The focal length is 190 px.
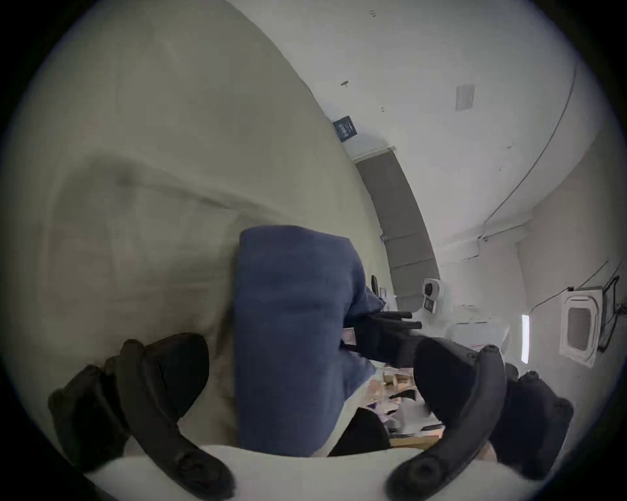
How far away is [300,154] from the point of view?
26.0cm

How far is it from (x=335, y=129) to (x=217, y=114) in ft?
3.66

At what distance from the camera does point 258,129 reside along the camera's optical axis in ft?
0.53

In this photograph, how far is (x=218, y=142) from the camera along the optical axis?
10.7cm

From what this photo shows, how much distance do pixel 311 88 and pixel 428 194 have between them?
183.8 centimetres

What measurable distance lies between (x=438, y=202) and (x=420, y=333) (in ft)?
8.58

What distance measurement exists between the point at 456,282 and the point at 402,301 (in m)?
5.48

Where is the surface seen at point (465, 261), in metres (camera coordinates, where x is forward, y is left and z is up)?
(4.586, -4.816, -0.312)

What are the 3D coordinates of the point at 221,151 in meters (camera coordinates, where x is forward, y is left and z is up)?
(0.109, 0.066, 0.071)

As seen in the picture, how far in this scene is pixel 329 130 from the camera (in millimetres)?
695

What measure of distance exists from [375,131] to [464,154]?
1.02 meters

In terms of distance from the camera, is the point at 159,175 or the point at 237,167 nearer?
the point at 159,175

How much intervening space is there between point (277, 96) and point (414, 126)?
1218mm

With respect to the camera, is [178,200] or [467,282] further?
[467,282]

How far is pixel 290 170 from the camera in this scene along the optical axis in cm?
21.1

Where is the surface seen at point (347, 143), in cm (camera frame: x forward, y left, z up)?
(112.4, -23.0, 74.4)

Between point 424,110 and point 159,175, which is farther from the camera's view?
point 424,110

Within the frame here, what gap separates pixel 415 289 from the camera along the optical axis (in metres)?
0.88

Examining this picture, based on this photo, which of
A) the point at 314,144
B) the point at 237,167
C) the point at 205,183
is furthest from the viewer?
the point at 314,144

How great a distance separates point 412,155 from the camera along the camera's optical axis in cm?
127.2

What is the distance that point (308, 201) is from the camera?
23.5cm

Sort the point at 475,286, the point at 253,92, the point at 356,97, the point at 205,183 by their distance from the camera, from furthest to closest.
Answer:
the point at 475,286, the point at 356,97, the point at 253,92, the point at 205,183

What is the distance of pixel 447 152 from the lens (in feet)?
3.98
